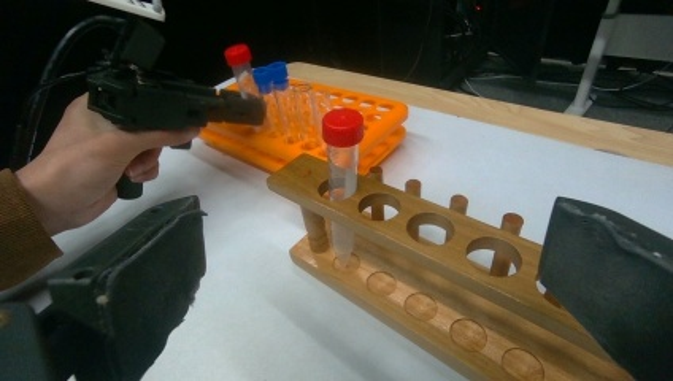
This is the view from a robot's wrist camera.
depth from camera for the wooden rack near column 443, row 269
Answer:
Around 15.2 cm.
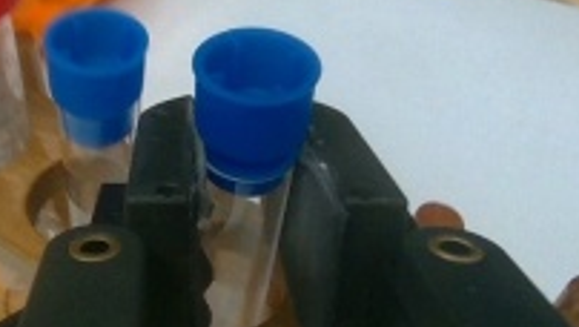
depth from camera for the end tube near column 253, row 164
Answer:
Around 7.7 cm.
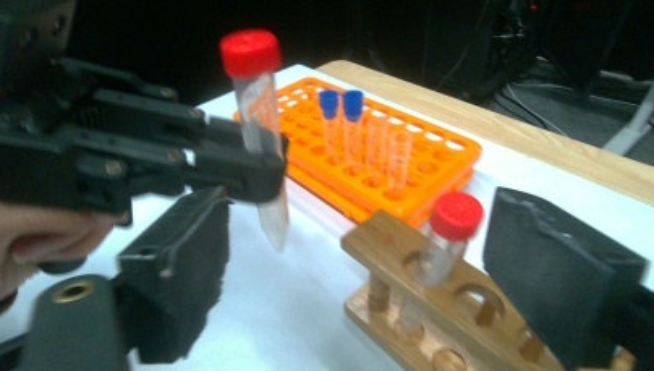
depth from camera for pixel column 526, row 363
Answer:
Around 14.2 cm.
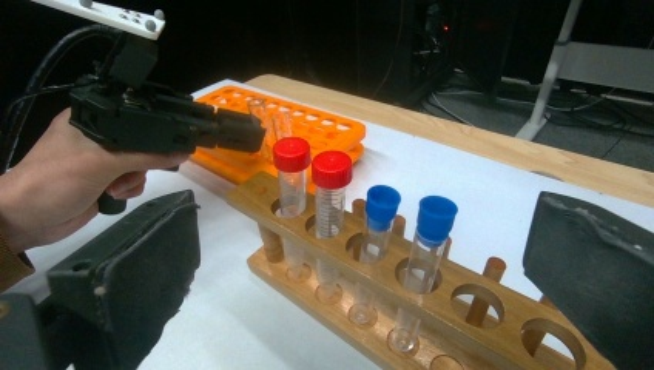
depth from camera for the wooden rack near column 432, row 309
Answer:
Around 15.2 cm.
